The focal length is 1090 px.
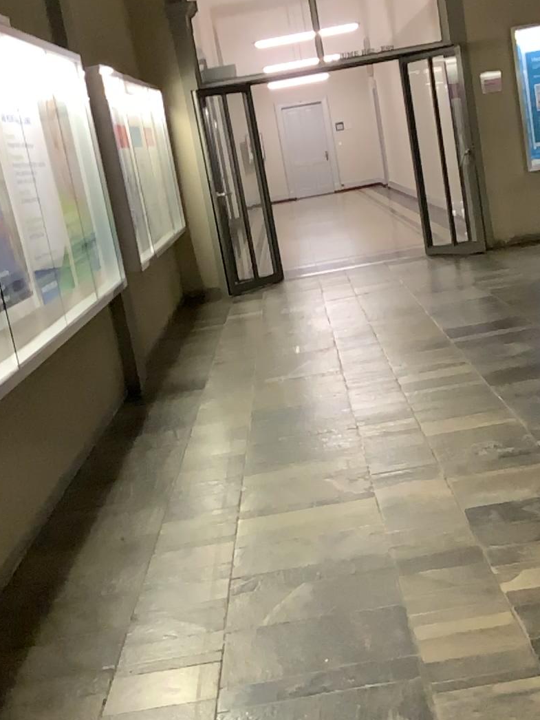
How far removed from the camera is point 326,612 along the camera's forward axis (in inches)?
137

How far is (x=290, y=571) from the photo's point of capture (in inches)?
152

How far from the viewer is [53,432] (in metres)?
5.01

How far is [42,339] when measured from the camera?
477 centimetres

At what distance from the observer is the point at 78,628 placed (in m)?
3.67

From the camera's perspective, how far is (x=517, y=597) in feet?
10.9

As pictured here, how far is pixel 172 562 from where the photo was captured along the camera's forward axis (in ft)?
13.5
